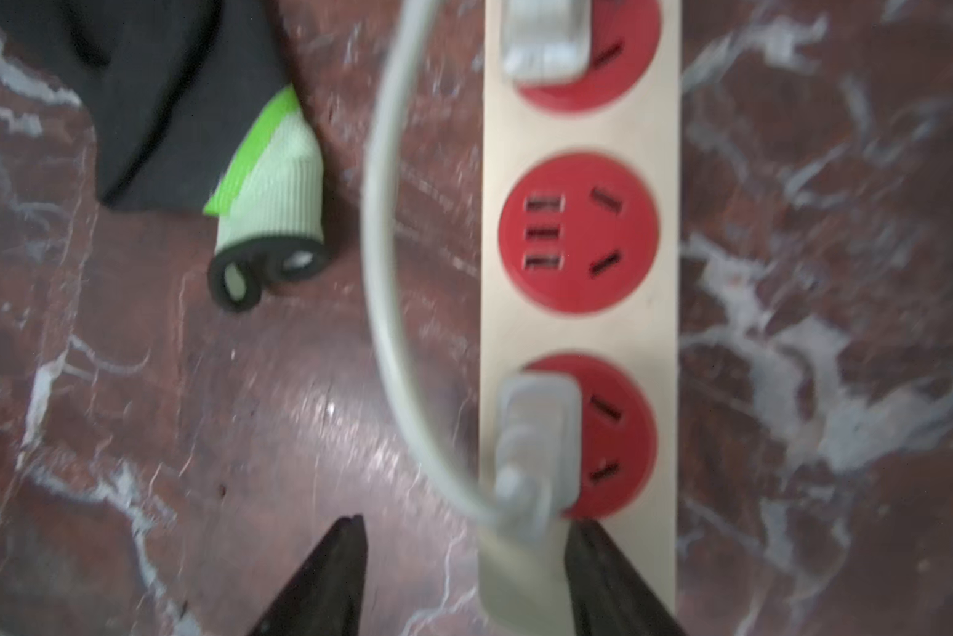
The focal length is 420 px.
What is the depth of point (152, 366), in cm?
16.7
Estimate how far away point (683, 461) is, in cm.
12.0
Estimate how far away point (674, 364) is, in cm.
9.5
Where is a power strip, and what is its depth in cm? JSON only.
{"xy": [577, 254], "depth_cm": 9.8}
